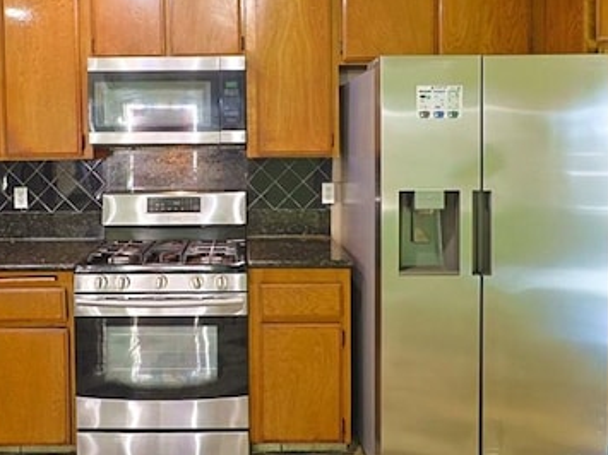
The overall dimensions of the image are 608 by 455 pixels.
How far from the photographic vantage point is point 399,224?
2.37 metres

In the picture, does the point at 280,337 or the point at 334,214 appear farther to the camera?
the point at 334,214

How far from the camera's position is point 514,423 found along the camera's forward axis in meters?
2.50

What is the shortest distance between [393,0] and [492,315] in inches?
57.8

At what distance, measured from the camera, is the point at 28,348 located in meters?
2.49

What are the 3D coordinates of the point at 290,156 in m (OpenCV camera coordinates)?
(-0.07, -0.34, 2.87)

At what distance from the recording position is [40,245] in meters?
2.88

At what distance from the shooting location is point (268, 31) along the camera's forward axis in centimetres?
275

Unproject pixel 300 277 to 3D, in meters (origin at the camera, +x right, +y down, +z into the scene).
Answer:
(-0.02, 0.21, 2.62)

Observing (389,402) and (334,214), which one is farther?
(334,214)

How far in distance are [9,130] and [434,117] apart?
6.28ft

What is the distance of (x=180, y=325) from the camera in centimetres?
253

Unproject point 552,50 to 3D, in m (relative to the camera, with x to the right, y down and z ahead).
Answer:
(1.10, -0.80, 2.80)

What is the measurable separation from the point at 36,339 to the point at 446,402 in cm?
169

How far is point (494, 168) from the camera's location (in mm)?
2346

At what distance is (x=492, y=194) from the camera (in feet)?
7.75

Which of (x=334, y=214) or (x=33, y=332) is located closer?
(x=33, y=332)

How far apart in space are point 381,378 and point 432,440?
0.30 metres

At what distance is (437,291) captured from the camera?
7.85 ft

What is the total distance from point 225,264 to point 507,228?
1112 mm

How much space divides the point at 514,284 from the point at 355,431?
1.01 meters
